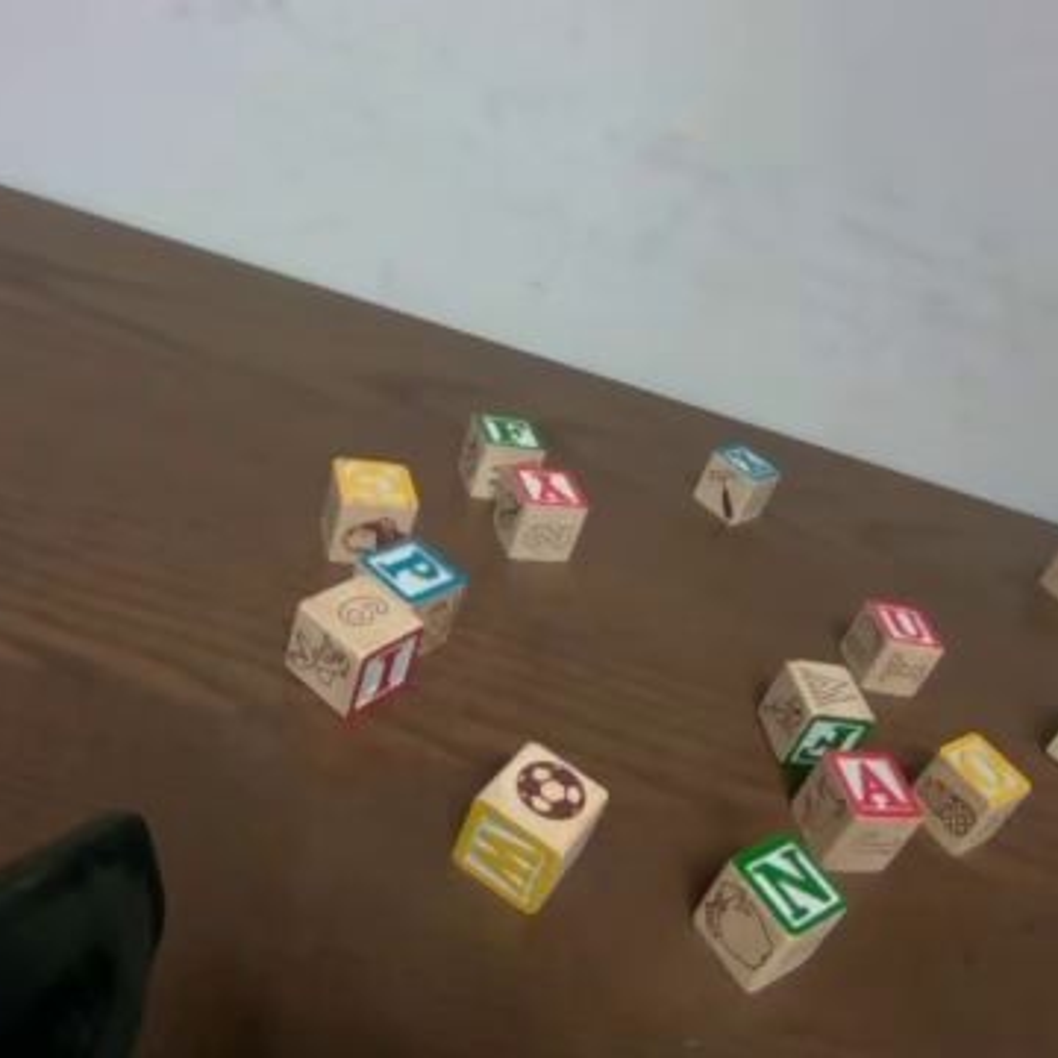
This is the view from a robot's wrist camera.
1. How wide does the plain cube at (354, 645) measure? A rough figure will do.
Roughly 4 centimetres
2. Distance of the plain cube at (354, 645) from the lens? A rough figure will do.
Roughly 30 centimetres
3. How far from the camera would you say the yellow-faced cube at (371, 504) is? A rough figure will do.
Roughly 37 centimetres
